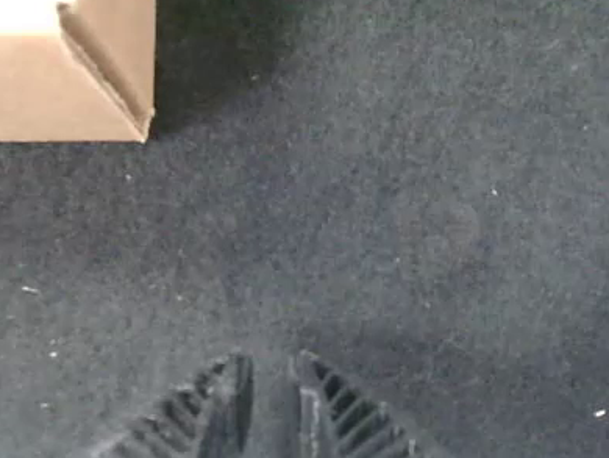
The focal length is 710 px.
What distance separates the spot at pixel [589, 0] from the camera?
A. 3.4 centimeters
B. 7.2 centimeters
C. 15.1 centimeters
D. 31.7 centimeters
C
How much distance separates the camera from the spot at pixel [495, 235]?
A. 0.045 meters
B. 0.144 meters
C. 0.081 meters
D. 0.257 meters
B
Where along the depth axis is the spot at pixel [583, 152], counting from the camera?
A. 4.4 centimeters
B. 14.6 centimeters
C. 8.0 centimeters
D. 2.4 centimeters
B
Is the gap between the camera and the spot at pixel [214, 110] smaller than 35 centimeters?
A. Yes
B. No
A
